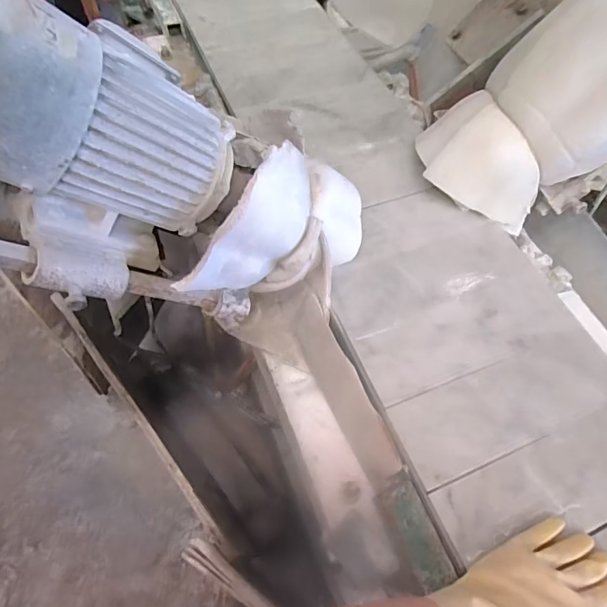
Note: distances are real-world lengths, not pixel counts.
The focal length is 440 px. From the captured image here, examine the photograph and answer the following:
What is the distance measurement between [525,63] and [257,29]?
0.643m

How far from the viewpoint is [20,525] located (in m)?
1.143

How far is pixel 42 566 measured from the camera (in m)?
1.103

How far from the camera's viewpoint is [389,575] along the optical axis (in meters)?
0.481

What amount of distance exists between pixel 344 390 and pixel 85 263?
13.33 inches

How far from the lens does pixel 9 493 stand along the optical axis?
3.871 ft

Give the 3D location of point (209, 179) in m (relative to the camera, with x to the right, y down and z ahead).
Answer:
(-0.101, -0.134, 0.470)

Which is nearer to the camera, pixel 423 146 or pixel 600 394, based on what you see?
pixel 600 394

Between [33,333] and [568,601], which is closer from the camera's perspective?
[568,601]

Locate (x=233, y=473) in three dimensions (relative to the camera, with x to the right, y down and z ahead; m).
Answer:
(-0.202, 0.493, 1.271)

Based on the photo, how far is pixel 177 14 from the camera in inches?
39.28

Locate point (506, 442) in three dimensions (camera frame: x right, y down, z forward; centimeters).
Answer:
(23.8, 16.3, 51.2)

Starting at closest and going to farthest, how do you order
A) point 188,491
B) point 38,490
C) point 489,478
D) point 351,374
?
point 489,478
point 351,374
point 188,491
point 38,490

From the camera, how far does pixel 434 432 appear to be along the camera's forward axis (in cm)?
51.4

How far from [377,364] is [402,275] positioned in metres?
0.149

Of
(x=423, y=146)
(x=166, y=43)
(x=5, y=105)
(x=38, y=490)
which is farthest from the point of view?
(x=38, y=490)

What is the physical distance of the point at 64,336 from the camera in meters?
0.950

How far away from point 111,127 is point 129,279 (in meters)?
0.162

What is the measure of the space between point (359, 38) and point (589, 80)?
64.2 cm

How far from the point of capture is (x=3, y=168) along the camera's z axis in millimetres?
364

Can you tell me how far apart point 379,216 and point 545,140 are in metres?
0.253

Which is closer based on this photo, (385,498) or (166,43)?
(385,498)

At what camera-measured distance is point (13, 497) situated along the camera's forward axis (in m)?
1.173
